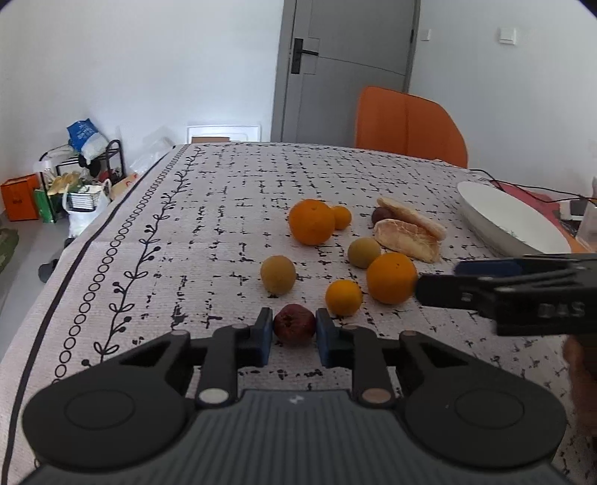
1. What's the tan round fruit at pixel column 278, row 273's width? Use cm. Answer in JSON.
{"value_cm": 2.5}
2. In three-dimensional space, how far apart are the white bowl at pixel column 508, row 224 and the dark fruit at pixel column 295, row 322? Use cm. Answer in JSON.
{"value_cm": 40.2}
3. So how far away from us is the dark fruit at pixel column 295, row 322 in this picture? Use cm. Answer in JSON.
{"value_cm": 14.2}
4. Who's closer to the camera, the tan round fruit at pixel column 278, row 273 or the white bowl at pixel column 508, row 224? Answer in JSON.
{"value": "tan round fruit"}
